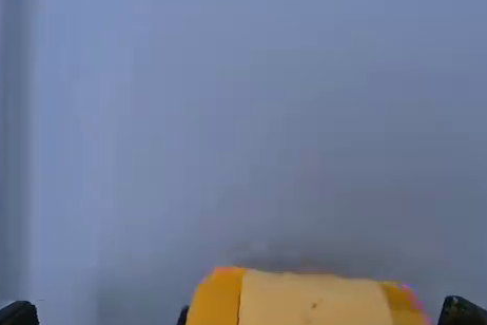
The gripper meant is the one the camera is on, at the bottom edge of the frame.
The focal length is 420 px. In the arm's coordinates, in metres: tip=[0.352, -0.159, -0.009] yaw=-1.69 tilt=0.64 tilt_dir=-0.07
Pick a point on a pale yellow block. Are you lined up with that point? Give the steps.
Pale yellow block: pixel (325, 321)
Where the gripper would land if lowered straight down: (237, 322)
Error right in the image ≈ 0.018 m
Error up in the image ≈ 0.003 m
Image right, in the arm's axes = (cos(yaw), sin(yaw)) = (cos(-1.69), sin(-1.69)) = (-0.119, -0.993)
Image up, in the arm's axes = (-sin(yaw), cos(yaw)) = (0.993, -0.119)
Move = error right × image right + error up × image up = 0.018 × (-0.119, -0.993) + 0.003 × (0.993, -0.119) = (0.001, -0.018) m
New position = tip + move = (0.352, -0.159) + (0.001, -0.018) = (0.353, -0.177) m
Distance to move = √(0.001² + (-0.018)²) = 0.018 m
Lined up (within 0.02 m)? 0.018 < 0.02, so yes
